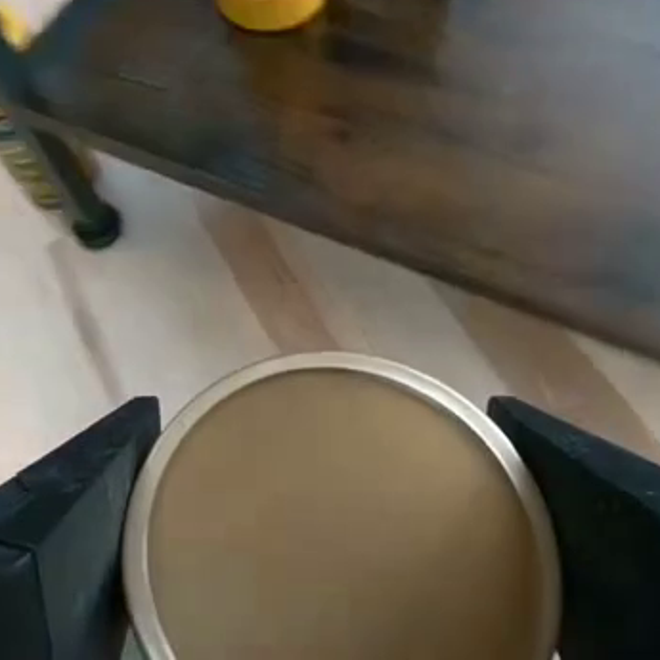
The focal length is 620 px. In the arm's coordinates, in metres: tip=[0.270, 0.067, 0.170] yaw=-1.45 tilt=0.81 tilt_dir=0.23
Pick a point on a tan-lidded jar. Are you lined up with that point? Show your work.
Tan-lidded jar: pixel (337, 504)
Going straight down, the gripper lands at: (330, 424)
Gap right in the image ~ 0.001 m
Gap up in the image ~ -0.017 m
Image right, in the arm's axes = (cos(yaw), sin(yaw)) = (cos(-1.45), sin(-1.45)) = (0.121, -0.993)
Image up, in the arm's axes = (-sin(yaw), cos(yaw)) = (0.993, 0.121)
Move = gap right * image right + gap up * image up = 0.001 * (0.121, -0.993) + (-0.017) * (0.993, 0.121) = (-0.017, -0.003) m
Target = tip + move = (0.270, 0.067) + (-0.017, -0.003) = (0.253, 0.064) m
Distance to move = sqrt((-0.017)**2 + (-0.003)**2) = 0.017 m
Lined up (within 0.02 m)? 0.017 < 0.02, so yes
